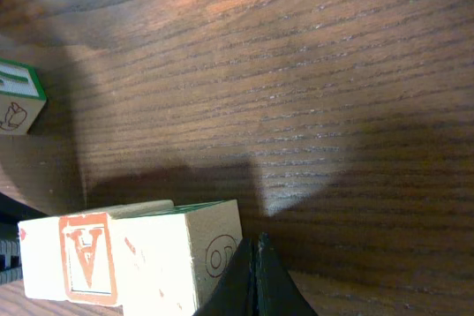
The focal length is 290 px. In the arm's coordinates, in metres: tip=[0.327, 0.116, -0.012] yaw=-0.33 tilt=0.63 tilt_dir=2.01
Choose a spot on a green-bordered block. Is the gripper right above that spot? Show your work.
Green-bordered block: pixel (8, 94)
Spot straight below the gripper: (250, 261)
Offset right in the picture ≈ -0.135 m
Offset up in the picture ≈ 0.066 m
Picture right, in the arm's axes = (cos(yaw), sin(yaw)) = (cos(-0.33), sin(-0.33)) = (0.946, -0.324)
Picture up, in the arm's axes = (-sin(yaw), cos(yaw)) = (0.324, 0.946)
Move = offset right × picture right + offset up × picture up = -0.135 × (0.946, -0.324) + 0.066 × (0.324, 0.946) = (-0.106, 0.106) m
Goal = tip + move = (0.327, 0.116) + (-0.106, 0.106) = (0.221, 0.222) m
Distance to move = √((-0.106)² + 0.106²) = 0.150 m
Lined up (within 0.02 m)? 0.150 ≥ 0.02, so no
